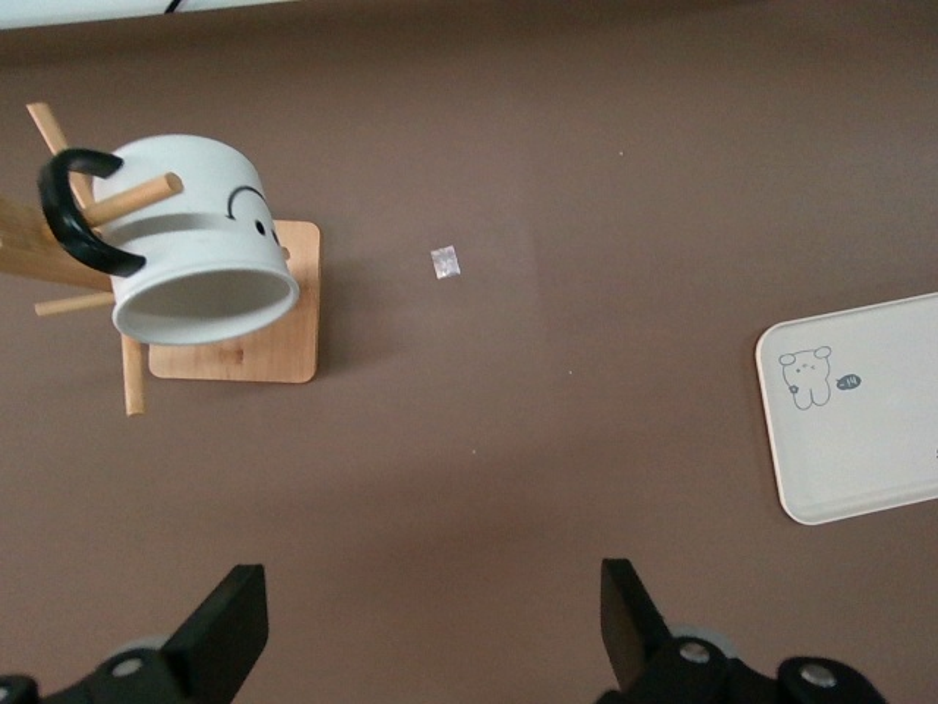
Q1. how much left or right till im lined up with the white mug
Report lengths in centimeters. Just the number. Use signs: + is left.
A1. +13

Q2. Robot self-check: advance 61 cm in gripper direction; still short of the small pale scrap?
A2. No.

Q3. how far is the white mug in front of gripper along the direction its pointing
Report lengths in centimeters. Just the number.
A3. 12

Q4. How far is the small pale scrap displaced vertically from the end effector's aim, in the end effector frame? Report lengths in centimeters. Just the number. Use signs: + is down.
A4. -13

